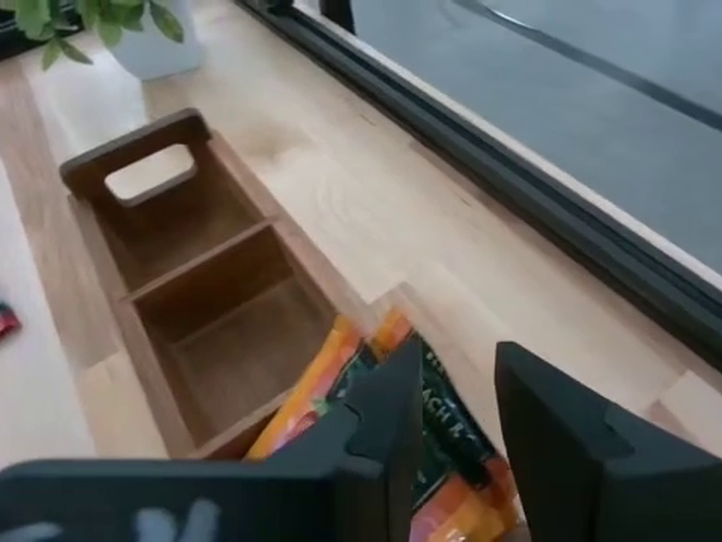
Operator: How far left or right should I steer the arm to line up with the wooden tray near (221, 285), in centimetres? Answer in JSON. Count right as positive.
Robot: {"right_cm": -9.6}
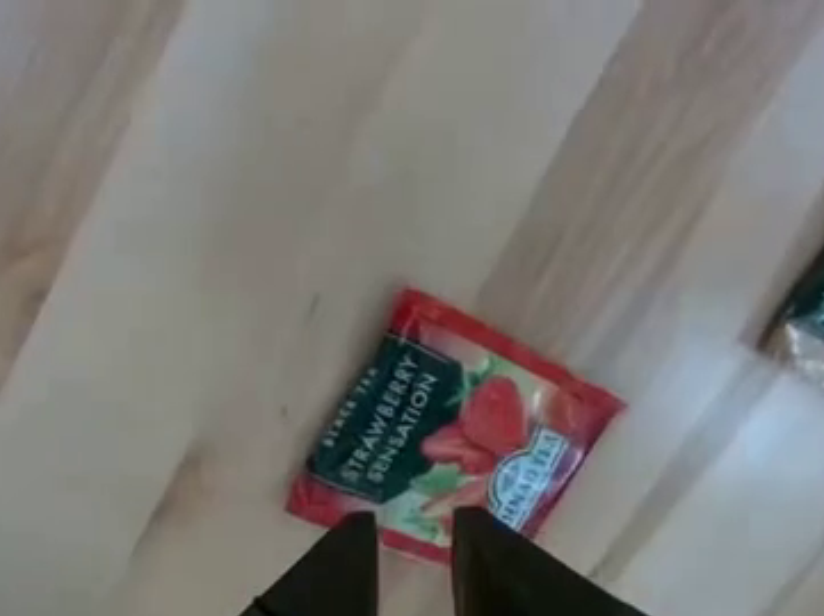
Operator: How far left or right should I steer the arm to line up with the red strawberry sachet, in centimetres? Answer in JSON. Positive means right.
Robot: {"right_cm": 2.0}
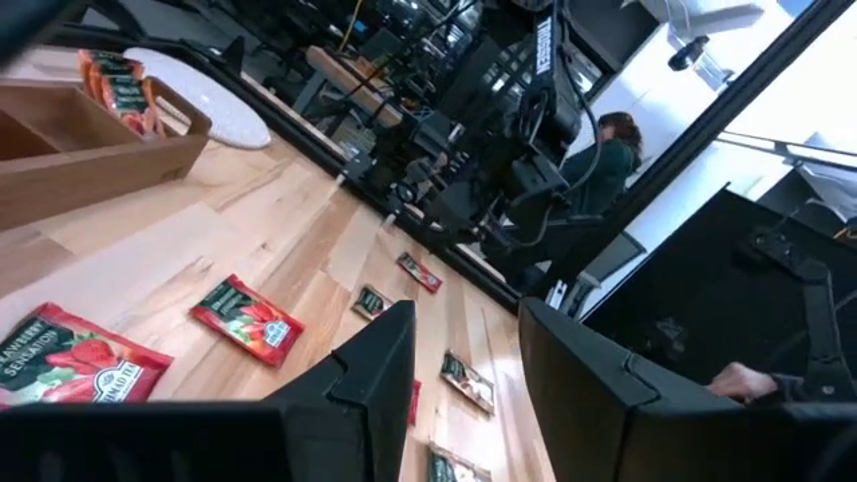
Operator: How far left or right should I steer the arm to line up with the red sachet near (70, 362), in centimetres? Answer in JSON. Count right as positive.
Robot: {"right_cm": -19.7}
